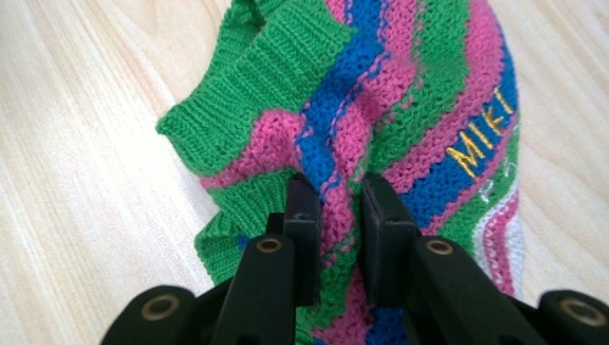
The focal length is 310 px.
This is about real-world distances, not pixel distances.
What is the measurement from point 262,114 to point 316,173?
28mm

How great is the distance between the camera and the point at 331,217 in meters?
0.09

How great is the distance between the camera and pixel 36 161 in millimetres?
146

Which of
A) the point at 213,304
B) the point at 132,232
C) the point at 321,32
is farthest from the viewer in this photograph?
the point at 132,232

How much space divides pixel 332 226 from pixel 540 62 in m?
0.13

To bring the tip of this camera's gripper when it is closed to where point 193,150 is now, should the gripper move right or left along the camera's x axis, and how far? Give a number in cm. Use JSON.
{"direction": "left", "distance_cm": 4.4}

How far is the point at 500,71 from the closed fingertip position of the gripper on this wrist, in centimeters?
7.6

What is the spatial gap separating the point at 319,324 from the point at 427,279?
4.3cm

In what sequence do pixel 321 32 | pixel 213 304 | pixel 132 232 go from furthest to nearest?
pixel 132 232
pixel 321 32
pixel 213 304

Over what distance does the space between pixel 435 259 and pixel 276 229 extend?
0.04 m

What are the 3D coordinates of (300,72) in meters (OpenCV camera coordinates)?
(-0.001, -0.032, 0.099)

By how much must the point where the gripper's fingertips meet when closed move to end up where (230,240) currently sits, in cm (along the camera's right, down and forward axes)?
(-3.5, 1.8, 0.0)

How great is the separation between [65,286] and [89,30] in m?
0.12

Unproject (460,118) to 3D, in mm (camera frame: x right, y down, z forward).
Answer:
(53, -18, 105)

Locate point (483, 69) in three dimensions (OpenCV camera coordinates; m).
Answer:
(0.064, -0.036, 0.110)

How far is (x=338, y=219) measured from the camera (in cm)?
8.8

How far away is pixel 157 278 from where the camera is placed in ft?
0.45

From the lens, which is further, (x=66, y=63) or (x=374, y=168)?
(x=66, y=63)

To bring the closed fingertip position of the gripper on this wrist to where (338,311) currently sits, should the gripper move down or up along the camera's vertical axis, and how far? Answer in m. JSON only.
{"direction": "down", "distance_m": 0.033}

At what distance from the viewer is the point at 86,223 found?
5.55 inches

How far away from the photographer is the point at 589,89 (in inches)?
5.51

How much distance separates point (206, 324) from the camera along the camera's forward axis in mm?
61

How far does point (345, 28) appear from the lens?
0.10 m

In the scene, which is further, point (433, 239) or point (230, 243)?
point (230, 243)

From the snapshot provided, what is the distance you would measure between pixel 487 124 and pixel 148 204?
14.2cm

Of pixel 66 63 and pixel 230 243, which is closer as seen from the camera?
pixel 230 243

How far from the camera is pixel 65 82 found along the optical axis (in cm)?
15.1
